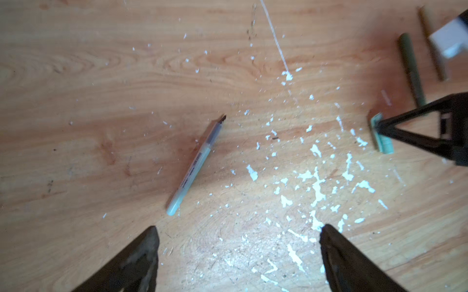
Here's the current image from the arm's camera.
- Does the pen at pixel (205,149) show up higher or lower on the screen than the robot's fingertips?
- In the photo, the pen at pixel (205,149) appears higher than the robot's fingertips.
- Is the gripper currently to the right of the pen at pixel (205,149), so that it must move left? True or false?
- true
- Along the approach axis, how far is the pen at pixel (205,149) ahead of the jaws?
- I'd say 10.6 centimeters.
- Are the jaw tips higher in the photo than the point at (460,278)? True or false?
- True.
